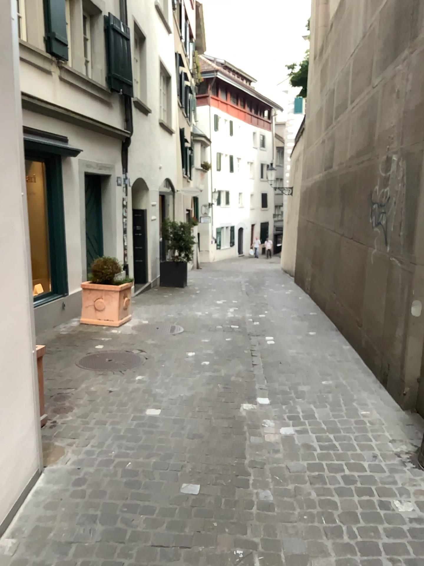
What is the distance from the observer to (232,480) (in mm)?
2695

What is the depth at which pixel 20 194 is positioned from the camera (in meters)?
2.31

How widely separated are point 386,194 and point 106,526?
11.4 feet

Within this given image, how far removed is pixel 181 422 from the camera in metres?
3.41

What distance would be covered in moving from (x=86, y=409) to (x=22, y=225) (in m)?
1.76

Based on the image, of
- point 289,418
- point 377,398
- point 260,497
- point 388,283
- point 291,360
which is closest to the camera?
point 260,497

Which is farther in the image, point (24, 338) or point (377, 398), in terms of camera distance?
point (377, 398)

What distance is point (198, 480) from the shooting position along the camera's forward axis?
268 cm

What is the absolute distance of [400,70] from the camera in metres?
3.95

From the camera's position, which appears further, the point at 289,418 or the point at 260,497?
the point at 289,418

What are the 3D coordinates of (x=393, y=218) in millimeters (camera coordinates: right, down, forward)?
(1565, -542, 4121)

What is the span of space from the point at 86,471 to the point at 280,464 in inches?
45.2

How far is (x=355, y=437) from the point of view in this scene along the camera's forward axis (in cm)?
319

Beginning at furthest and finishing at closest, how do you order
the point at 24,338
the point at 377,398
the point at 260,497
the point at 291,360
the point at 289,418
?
the point at 291,360 → the point at 377,398 → the point at 289,418 → the point at 260,497 → the point at 24,338

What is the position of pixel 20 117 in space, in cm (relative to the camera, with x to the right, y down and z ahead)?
(-92, -78, 227)

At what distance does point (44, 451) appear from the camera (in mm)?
2719

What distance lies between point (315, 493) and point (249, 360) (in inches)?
92.4

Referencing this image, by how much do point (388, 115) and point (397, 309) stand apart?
5.75ft

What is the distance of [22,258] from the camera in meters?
2.32

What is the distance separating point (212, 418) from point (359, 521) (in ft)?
4.56

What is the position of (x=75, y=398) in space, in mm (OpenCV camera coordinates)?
(-1094, 924, 3766)

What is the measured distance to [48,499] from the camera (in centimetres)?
244
